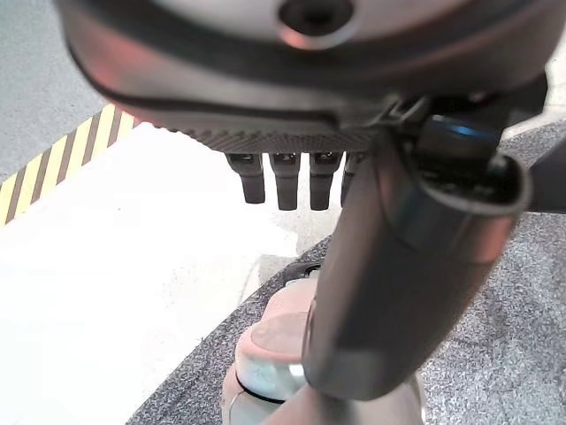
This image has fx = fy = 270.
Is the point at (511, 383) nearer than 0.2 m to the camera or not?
No

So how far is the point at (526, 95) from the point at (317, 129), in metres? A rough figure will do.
0.04 m

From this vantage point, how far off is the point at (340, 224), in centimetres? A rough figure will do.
7 cm

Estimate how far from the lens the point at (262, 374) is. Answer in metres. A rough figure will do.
0.14 m

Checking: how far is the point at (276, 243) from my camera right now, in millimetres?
481 mm

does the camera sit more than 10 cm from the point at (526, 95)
No

